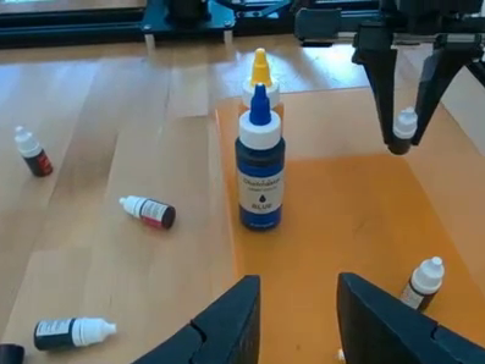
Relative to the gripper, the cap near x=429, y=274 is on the right.
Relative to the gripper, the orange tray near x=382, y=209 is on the right.
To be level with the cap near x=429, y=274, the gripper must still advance 0.12 metres.
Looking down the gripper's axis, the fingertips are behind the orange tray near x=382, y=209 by 0.22 metres.
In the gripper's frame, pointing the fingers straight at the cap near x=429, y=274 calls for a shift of 0.09 metres right and 0.06 metres down.
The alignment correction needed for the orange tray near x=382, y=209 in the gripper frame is 0.10 metres right and 0.05 metres down.
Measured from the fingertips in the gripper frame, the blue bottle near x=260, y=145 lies 0.01 metres left, 0.02 metres up and 0.16 metres forward.
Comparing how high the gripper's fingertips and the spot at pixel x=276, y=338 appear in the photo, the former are higher.
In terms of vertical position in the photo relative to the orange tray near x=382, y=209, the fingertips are further down.
